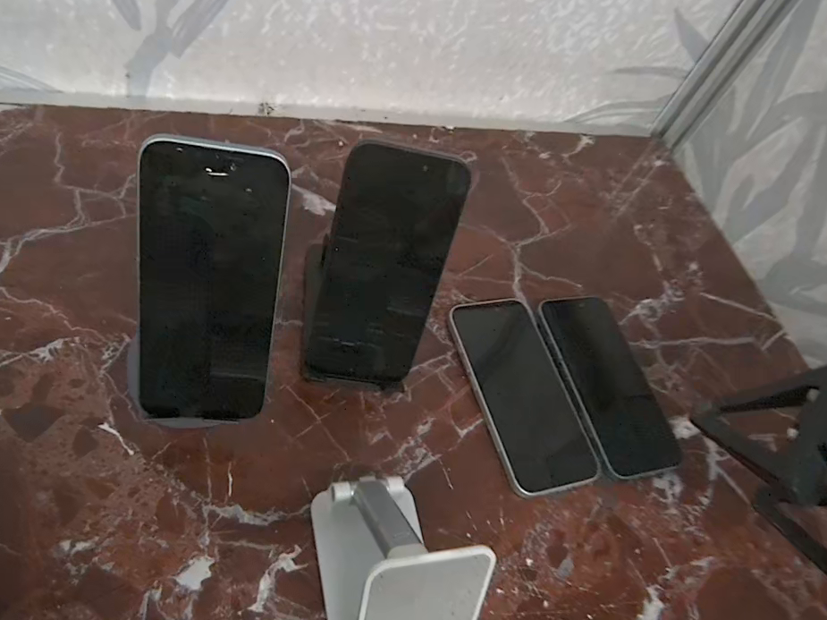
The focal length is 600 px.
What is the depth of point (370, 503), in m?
0.344
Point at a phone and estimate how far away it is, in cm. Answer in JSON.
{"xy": [515, 380], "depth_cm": 45.1}
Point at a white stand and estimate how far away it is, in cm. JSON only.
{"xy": [401, 597], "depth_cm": 27.9}
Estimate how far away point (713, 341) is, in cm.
54.1
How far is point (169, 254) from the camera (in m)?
0.298
